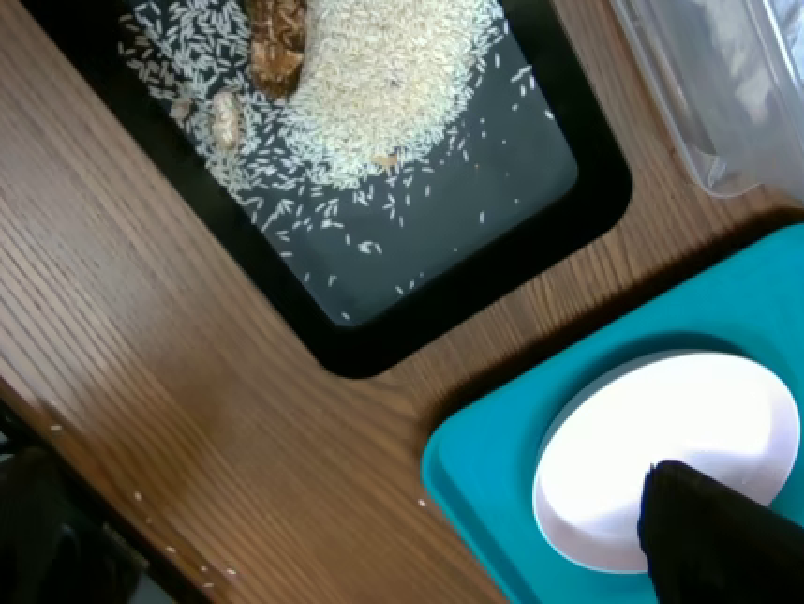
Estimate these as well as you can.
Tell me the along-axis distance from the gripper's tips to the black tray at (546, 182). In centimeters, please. roughly 25.3cm
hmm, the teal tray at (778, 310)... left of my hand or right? right
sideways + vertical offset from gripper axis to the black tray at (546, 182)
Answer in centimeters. right: 10.6cm; down: 3.4cm
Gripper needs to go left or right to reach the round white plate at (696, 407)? right
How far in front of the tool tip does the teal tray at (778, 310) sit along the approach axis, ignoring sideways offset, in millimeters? roughly 268mm
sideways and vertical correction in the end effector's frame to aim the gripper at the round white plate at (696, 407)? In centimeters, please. right: 22.6cm; down: 18.8cm
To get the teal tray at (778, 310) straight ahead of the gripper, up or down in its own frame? down
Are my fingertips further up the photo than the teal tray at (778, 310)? no
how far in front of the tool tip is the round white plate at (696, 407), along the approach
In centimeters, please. roughly 24.9cm
